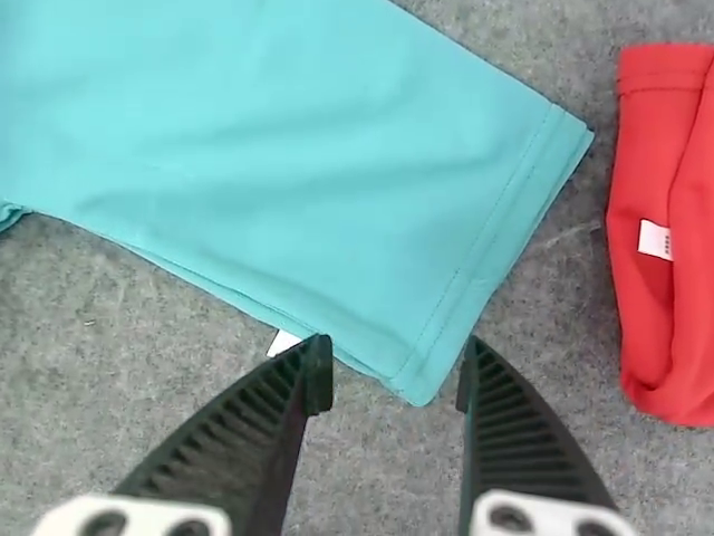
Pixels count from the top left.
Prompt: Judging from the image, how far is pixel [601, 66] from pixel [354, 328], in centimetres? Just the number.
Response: 16.3

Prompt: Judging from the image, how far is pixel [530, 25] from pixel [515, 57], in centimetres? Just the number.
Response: 1.5

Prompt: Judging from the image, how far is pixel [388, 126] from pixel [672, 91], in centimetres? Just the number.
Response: 11.6

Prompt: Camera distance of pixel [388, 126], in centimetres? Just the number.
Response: 21.9

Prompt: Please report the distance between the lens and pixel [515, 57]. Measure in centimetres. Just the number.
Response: 22.4

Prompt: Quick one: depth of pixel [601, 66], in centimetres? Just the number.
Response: 22.9

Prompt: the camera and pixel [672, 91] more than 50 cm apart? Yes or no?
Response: no

